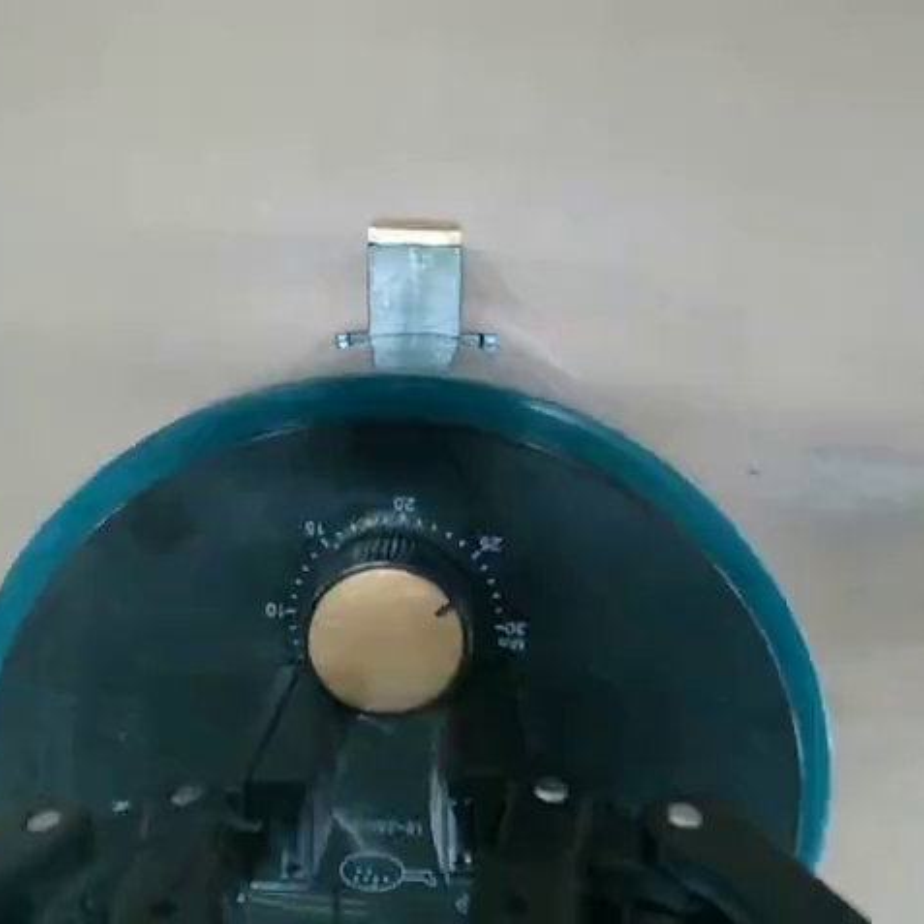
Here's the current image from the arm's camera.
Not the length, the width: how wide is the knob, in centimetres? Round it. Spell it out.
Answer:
three centimetres
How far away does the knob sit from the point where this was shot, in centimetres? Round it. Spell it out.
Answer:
fifteen centimetres
